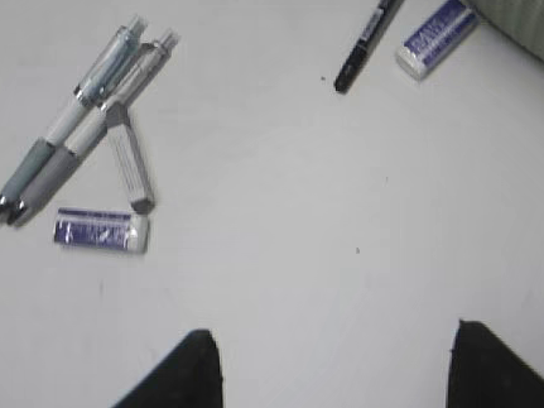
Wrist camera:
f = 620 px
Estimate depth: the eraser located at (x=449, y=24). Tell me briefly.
The depth is 35.5 centimeters.

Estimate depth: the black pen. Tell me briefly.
The depth is 36.0 centimeters.

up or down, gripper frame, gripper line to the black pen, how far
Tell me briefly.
That's 2.8 centimeters up, gripper frame.

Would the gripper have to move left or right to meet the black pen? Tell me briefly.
Easy: right.

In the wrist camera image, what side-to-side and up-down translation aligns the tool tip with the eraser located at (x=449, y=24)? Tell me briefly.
7.0 centimeters right and 4.0 centimeters up.

